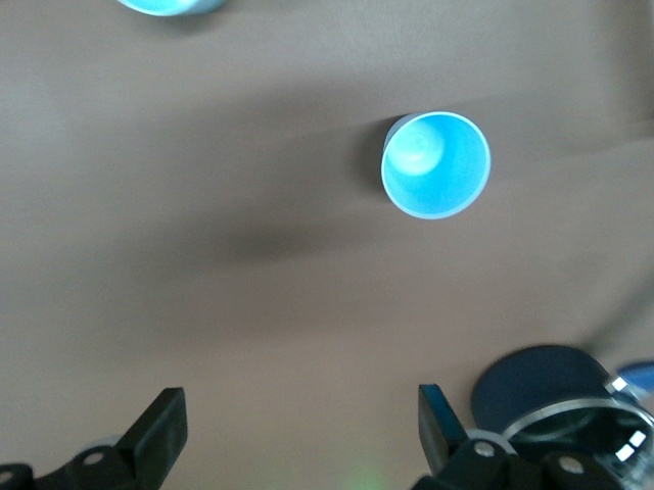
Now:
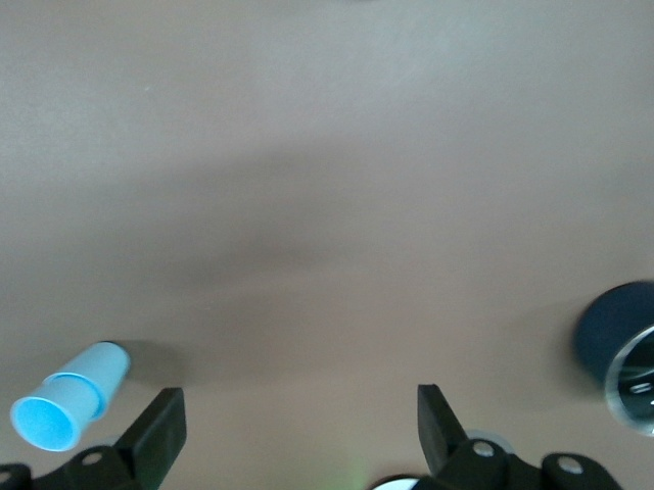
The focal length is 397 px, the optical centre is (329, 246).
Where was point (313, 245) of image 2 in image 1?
[169, 310]
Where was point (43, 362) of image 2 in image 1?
out of view
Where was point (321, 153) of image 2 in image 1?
[158, 215]
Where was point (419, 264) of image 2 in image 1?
[289, 329]
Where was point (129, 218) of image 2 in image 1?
out of view
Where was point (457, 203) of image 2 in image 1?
[322, 266]
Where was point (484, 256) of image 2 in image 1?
[361, 321]
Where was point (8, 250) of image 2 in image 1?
out of view
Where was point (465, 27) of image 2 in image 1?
[302, 69]
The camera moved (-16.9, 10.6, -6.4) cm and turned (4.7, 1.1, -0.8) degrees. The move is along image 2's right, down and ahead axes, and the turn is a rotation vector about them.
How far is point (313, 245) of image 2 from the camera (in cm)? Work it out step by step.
In image 1: (169, 310)
Lens distortion: small
With the camera's turn undone = (169, 310) rotated by (-4.7, -1.1, 0.8) degrees = (156, 342)
Parallax in x = 156 − 313 = -157 px
Pixels from centre = 156 − 329 = -173 px
Depth = (focal length × move right − pixels from centre × move ahead) / parallax = (397 × (-16.9) − (-173) × (-6.4)) / (-157) = (-6709.3 − 1107.2) / (-157) = -7816.5 / (-157) = 49.8 cm
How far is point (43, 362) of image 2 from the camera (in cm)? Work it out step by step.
In image 1: out of view, so can't triangulate
Depth ≈ 56.6 cm
